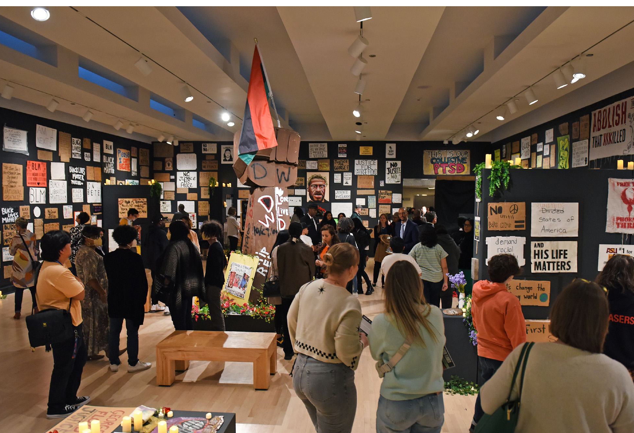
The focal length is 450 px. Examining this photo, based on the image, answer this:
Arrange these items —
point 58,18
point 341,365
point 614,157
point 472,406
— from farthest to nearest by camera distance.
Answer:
point 614,157
point 58,18
point 472,406
point 341,365

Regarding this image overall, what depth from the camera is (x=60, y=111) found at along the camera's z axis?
9271 millimetres

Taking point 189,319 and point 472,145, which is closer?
point 189,319

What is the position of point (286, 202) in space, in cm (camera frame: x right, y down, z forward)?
(-42, -20, 619)

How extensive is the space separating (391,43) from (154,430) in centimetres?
460

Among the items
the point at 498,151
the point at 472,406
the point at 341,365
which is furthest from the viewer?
the point at 498,151

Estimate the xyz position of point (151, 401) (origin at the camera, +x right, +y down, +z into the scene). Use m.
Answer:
(-1.43, 1.61, 3.83)

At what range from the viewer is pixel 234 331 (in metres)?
5.30

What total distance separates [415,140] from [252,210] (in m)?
8.67

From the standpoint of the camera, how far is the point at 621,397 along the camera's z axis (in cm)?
159

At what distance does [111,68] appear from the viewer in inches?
240

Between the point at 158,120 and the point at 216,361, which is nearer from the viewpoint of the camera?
the point at 216,361

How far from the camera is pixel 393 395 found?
206 centimetres

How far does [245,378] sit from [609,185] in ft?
12.8

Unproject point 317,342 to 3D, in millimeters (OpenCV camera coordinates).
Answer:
(4, 633, 2227)

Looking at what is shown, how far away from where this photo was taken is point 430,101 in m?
10.7

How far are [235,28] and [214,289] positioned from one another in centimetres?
366

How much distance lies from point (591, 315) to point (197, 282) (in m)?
3.87

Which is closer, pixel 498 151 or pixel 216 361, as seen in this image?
pixel 216 361

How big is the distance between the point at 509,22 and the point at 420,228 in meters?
3.15

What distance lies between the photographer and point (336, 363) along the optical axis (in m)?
2.23

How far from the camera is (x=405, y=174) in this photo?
1356 centimetres

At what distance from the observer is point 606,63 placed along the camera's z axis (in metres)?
5.65
